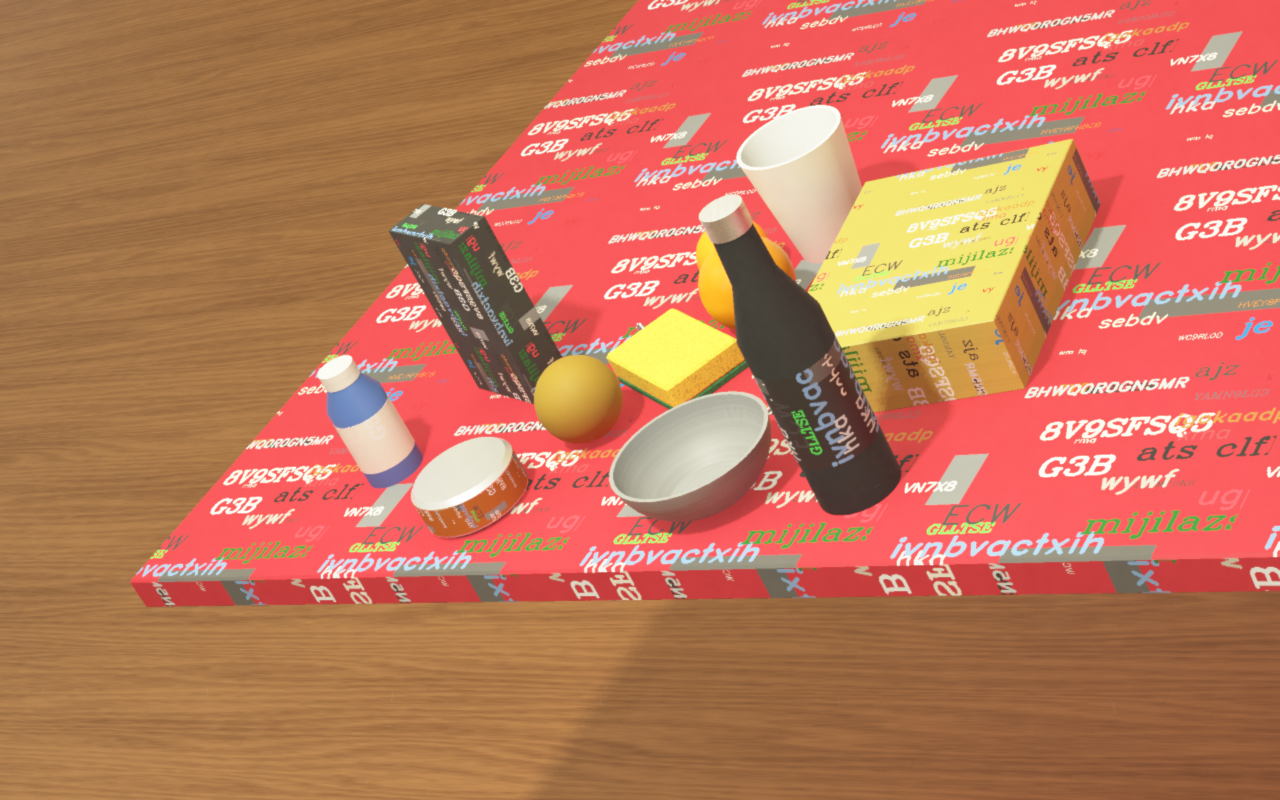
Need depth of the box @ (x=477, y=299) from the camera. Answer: 2.10 meters
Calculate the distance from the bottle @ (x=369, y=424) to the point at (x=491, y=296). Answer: 0.14 meters
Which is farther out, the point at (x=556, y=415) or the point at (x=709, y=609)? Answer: the point at (x=709, y=609)
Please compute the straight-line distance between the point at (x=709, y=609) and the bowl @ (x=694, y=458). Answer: 1.14 meters
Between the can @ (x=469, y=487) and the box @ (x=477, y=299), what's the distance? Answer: 0.17 meters
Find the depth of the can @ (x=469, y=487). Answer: 2.01 meters
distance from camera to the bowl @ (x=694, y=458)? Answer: 1.95 meters
